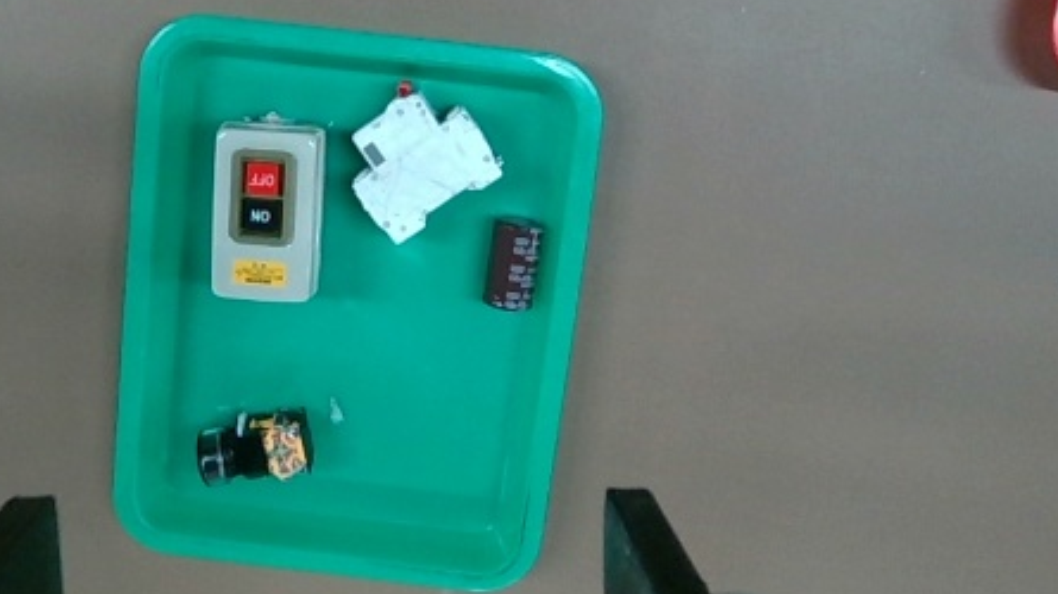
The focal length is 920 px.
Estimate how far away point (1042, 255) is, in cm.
54.5
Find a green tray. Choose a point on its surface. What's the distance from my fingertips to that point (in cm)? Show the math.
Where the fingertips would meet: at (337, 510), depth: about 16.4 cm
Green tray: at (426, 490), depth: about 58.6 cm
Ahead = object depth - fingertip depth = 58.6 - 16.4 = 42.2 cm
Right of the fingertips: about 3.1 cm
Down from the fingertips: about 14.7 cm
Straight-line distance = sqrt(ahead^2 + right^2 + down^2) = sqrt(42.2^2 + 3.1^2 + 14.7^2) = 44.8 cm
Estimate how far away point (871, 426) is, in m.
0.568
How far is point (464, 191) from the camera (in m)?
0.552
